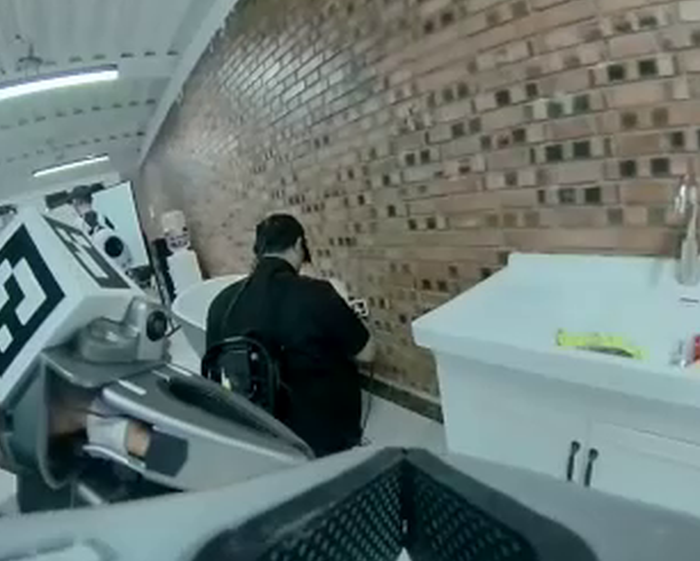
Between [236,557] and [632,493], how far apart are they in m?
0.730

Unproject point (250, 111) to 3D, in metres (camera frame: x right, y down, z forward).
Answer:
(-0.630, -1.027, 1.998)

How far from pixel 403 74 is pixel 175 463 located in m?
1.276

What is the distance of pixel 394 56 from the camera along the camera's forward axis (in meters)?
1.102

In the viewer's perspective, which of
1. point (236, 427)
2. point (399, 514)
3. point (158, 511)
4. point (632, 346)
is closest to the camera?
point (158, 511)

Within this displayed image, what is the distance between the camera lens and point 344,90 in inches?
52.81

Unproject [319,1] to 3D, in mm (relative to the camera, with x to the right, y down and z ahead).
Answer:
(-175, -1228, 1298)

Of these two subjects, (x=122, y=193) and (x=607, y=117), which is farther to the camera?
(x=122, y=193)

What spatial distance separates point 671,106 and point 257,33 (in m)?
2.014

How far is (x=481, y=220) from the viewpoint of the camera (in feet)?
3.432

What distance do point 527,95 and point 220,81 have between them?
218.1 centimetres

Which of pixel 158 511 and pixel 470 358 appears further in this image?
pixel 470 358

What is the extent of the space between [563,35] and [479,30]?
26.3cm

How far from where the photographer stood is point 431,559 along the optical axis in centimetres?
8.7

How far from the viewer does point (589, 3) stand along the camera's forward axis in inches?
23.20

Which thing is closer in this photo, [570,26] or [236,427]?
[236,427]

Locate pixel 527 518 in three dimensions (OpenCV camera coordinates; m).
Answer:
(0.039, 0.055, 0.064)

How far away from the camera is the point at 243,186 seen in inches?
91.71

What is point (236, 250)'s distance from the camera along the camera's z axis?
9.136 ft

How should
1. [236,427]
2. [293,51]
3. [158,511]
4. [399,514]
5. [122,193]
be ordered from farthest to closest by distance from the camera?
1. [122,193]
2. [293,51]
3. [236,427]
4. [399,514]
5. [158,511]

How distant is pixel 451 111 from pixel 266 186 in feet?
4.461

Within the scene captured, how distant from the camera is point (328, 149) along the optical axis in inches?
60.35

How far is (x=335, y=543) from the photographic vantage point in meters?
0.076
